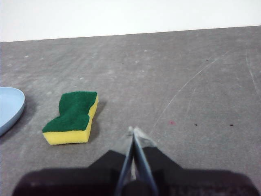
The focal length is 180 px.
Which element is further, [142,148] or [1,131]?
[1,131]

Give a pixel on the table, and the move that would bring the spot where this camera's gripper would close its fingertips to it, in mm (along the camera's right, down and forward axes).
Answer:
(192,82), offset (129, -60, 274)

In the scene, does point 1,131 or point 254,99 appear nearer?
point 1,131

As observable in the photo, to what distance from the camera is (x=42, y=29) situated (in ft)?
2.615

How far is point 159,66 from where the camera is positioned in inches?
19.22

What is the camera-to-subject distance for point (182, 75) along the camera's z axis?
437 millimetres

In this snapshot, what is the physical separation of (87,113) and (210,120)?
20.6 cm

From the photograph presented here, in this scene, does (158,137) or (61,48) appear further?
(61,48)

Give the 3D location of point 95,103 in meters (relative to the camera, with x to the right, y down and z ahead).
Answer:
(-0.072, 0.011, 0.345)

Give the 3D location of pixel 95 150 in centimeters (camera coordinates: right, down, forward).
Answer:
(-5.8, 8.0, 27.6)

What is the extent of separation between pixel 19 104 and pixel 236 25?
2.451ft

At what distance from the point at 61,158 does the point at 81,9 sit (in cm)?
64.0

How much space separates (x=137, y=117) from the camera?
329mm

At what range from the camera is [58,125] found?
0.282 metres

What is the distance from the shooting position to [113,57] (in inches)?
22.64

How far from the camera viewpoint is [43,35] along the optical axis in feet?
2.661

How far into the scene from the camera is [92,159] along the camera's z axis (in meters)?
0.264

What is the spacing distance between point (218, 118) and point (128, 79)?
0.225 metres
